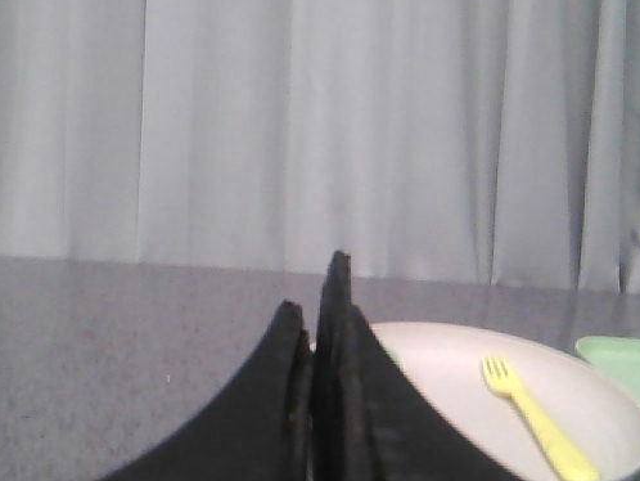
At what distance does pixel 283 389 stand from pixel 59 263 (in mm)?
766

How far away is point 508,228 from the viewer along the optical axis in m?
0.781

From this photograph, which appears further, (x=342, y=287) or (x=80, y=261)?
(x=80, y=261)

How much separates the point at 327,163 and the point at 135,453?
1.516 ft

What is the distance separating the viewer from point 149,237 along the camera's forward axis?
79.0 cm

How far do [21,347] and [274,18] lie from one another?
1.480 feet

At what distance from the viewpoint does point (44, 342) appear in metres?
0.535

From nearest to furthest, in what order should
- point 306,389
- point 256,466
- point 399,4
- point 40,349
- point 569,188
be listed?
point 256,466 < point 306,389 < point 40,349 < point 399,4 < point 569,188

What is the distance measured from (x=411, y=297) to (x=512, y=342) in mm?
219

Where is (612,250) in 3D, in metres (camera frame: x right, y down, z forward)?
(0.366, 0.012, 0.792)

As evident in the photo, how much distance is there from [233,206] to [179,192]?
6.8 centimetres

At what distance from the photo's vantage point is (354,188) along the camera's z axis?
77.8 cm

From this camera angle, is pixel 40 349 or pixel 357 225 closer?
pixel 40 349

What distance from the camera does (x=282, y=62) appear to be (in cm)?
74.6

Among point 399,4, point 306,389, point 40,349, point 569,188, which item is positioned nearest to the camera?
point 306,389

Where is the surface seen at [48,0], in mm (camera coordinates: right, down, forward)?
(-319, -282, 734)

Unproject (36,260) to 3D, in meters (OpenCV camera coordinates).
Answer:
(-0.351, 0.024, 0.790)

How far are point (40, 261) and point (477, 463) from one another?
802 millimetres

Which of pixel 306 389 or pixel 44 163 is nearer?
pixel 306 389

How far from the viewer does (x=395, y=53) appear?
29.17 inches

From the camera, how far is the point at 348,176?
30.48 inches

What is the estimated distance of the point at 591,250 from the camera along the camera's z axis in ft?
2.594

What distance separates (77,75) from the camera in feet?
2.455
